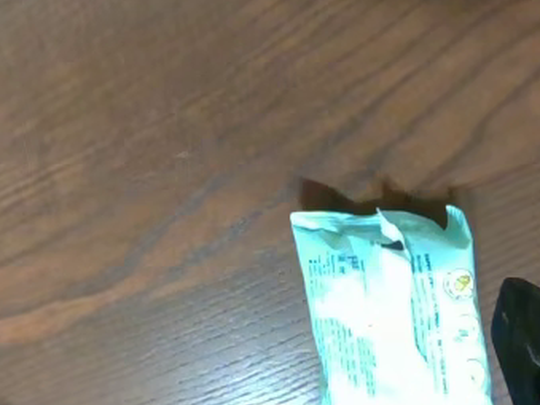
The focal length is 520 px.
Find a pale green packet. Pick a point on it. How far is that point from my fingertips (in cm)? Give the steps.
Where the fingertips would meet: pixel (220, 333), depth ≈ 9.5 cm
Pale green packet: pixel (387, 265), depth ≈ 21.8 cm
Ahead = object depth - fingertip depth = 21.8 - 9.5 = 12.3 cm
Right of the fingertips ≈ 7.1 cm
Down from the fingertips ≈ 1.7 cm
Straight-line distance = √(ahead² + right² + down²) = √(12.3² + 7.1² + 1.7²) = 14.3 cm
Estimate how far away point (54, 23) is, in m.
0.296
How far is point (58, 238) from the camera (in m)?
0.291
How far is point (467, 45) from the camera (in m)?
0.237
